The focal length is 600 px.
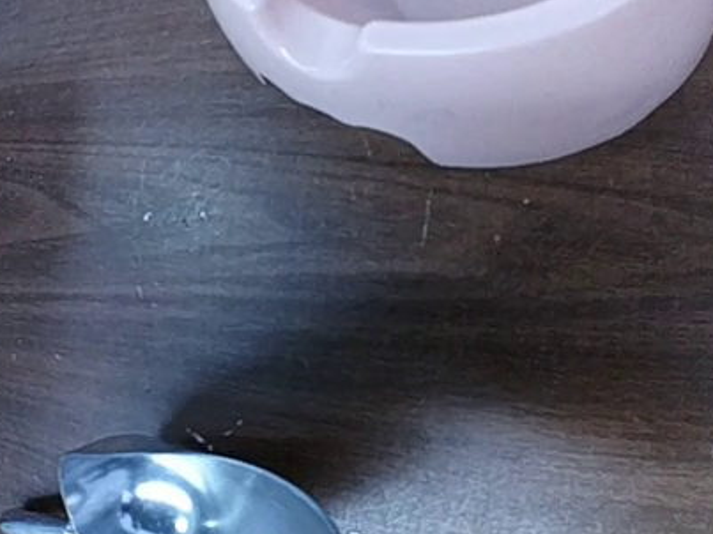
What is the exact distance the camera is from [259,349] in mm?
179

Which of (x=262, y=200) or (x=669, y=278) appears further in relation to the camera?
(x=262, y=200)

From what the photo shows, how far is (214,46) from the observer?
185 millimetres

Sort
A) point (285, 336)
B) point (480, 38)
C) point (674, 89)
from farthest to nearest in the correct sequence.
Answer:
point (285, 336)
point (674, 89)
point (480, 38)

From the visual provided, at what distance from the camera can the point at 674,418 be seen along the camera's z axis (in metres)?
0.142

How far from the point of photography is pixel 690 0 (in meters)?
0.111

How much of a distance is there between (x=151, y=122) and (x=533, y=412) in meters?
0.152

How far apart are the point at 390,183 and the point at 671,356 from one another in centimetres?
9.1

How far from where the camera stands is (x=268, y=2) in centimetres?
12.5

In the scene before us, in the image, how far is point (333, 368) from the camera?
6.77 inches

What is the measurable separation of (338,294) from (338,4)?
0.080m

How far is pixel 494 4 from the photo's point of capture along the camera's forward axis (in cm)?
15.4

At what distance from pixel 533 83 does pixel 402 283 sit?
6.9cm

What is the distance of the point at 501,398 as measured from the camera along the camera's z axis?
15.7 cm

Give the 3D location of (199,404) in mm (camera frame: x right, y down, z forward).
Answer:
(-51, 44, 186)

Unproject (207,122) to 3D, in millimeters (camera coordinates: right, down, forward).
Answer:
(-48, -47, 186)

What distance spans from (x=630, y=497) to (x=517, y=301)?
0.064 metres

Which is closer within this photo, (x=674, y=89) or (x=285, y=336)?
(x=674, y=89)

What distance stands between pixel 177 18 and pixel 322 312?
0.114 metres

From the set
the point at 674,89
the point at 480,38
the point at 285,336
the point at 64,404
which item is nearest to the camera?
the point at 480,38

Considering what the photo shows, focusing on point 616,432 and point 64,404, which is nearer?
point 616,432

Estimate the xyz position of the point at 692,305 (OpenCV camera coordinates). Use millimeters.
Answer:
(89, 9, 142)

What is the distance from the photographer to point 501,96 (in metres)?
0.123
